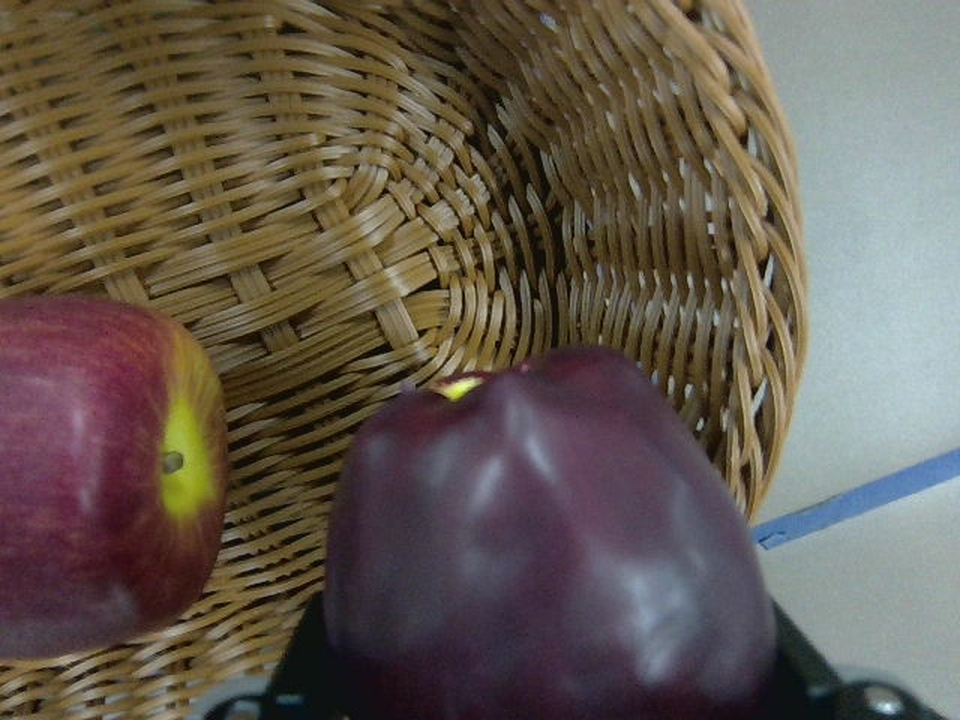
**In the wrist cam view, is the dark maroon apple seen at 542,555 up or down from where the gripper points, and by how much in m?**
up 0.032

